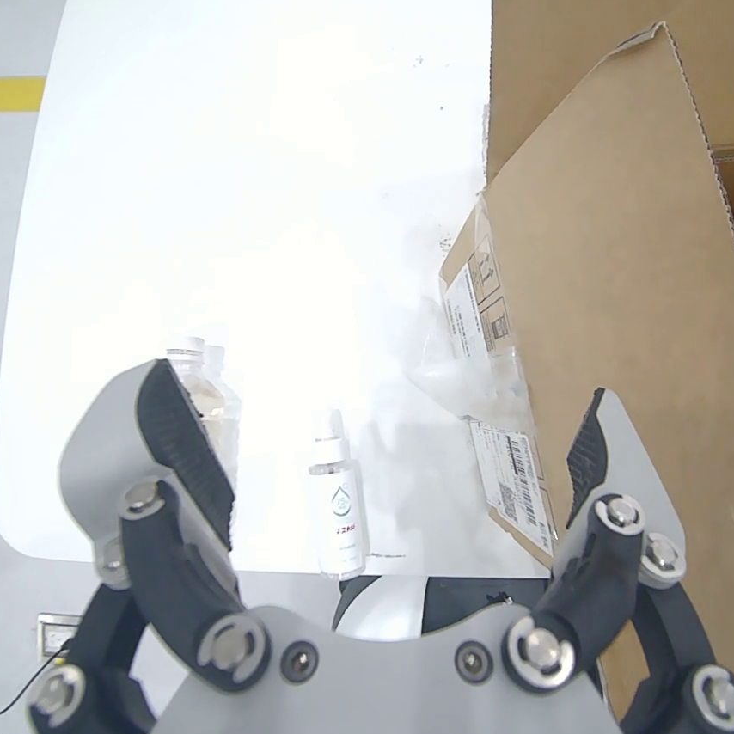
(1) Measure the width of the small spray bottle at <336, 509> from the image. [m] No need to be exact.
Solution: Around 0.04m.
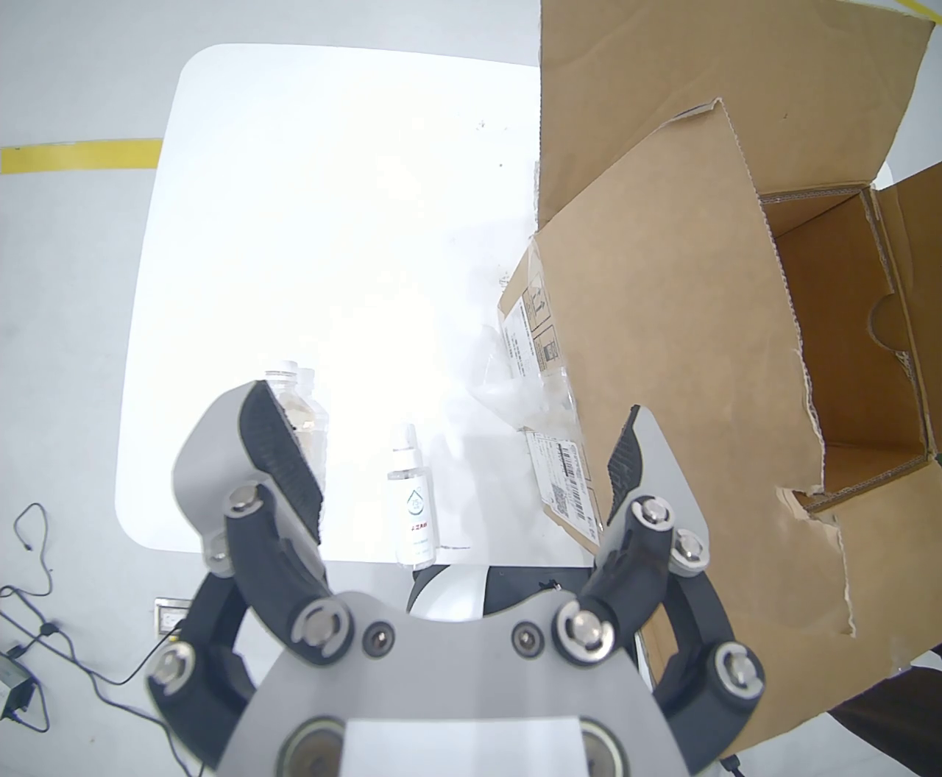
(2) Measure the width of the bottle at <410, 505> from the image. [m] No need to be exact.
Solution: Around 0.04m.
